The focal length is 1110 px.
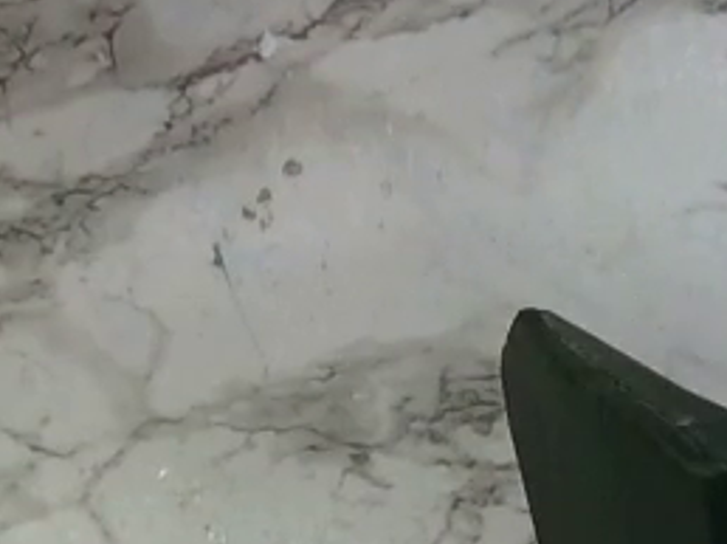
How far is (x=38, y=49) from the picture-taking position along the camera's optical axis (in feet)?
1.128

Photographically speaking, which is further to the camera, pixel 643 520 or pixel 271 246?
pixel 271 246

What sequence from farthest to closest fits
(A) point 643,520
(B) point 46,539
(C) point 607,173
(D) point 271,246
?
(B) point 46,539, (D) point 271,246, (C) point 607,173, (A) point 643,520

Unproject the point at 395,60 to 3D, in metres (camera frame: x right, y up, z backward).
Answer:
(0.009, 0.061, -0.318)

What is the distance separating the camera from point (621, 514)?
0.111 metres

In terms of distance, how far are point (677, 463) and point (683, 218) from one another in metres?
0.218

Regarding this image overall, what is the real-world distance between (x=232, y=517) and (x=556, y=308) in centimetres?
11.6

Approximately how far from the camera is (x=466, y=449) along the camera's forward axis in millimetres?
323

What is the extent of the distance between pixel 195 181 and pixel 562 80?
0.366ft

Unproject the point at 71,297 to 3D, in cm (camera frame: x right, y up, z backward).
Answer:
(-9.4, -0.8, -34.8)

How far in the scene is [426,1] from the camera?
0.314m

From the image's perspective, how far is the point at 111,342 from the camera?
346mm

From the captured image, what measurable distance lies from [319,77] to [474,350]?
9.0 cm

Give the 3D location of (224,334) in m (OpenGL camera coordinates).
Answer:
(-0.043, -0.019, -0.337)

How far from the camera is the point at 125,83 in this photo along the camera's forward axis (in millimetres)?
337

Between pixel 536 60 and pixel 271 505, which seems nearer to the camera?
pixel 536 60

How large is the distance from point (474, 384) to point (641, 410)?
21.4 centimetres

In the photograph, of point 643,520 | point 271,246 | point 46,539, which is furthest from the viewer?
point 46,539

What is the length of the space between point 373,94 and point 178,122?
0.061m

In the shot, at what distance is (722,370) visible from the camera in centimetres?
30.5

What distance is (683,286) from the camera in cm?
30.6

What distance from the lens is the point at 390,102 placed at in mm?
319

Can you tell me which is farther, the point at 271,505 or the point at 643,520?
the point at 271,505
